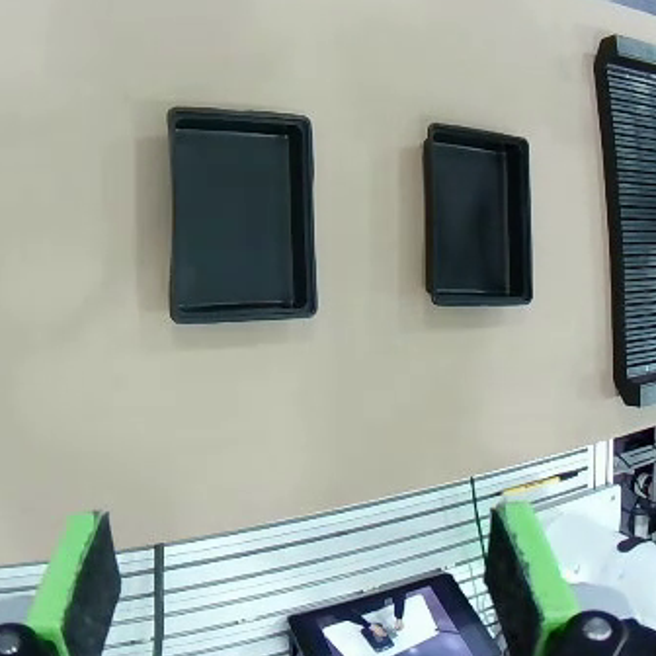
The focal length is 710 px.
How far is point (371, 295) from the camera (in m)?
0.71
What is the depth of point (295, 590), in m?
0.84
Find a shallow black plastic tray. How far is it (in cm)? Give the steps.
Position in the image: (243, 164)
Endpoints: (175, 216), (312, 215)
Size in the image = sqrt((312 - 175)**2 + (216 - 215)**2) = 137 px
Actual size ~ 12.7 cm
Depth = focal length * actual size / size in the image = 710 * 12.7 / 137 = 65.8 cm
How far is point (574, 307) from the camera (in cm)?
82.8
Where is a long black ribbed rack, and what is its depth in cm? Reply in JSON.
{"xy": [645, 135], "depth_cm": 85.6}
